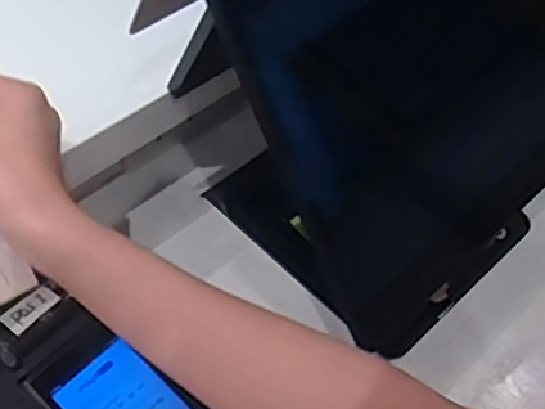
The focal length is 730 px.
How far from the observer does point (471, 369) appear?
0.587 m

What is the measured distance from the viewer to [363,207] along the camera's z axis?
613 millimetres

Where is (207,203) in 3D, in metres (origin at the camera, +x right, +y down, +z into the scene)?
(-0.059, 0.000, 0.650)

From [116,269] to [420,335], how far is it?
0.317 meters

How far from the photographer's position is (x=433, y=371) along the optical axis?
58.0 cm

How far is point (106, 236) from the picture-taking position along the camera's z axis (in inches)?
14.57

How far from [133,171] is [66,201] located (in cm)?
28.4

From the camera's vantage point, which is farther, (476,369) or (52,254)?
(476,369)

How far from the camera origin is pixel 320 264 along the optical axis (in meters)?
0.608

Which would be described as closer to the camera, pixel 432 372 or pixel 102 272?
pixel 102 272

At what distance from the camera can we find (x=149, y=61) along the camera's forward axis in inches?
29.95

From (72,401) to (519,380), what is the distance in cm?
34.5

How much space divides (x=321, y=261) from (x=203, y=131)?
179 millimetres

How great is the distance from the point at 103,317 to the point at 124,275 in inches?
1.36

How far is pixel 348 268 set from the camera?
23.83 inches

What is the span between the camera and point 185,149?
0.687 meters

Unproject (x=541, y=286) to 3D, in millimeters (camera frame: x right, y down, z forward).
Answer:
(231, 71, 645)

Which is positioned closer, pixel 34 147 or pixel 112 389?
pixel 34 147

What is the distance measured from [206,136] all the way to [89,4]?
0.646ft

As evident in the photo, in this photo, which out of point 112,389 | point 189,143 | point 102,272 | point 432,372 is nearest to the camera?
point 102,272

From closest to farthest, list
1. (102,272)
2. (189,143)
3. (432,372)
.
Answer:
(102,272), (432,372), (189,143)

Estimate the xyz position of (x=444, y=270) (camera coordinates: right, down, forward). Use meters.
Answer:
(0.143, 0.056, 0.621)

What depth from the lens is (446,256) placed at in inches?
24.57
